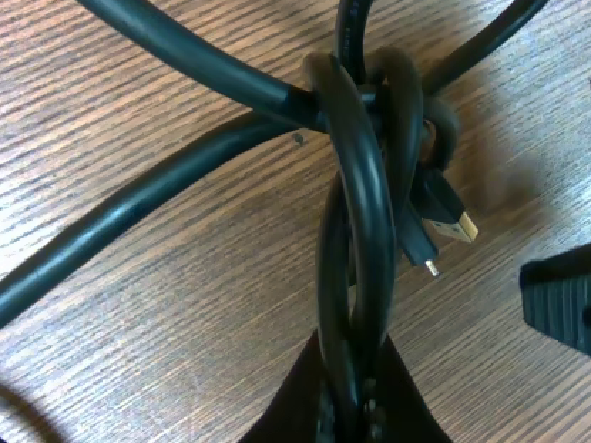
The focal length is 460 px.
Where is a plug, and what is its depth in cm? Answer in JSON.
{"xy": [433, 198], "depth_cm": 11.5}
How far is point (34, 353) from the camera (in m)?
0.117
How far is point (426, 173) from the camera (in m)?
0.116
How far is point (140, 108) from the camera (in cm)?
11.7
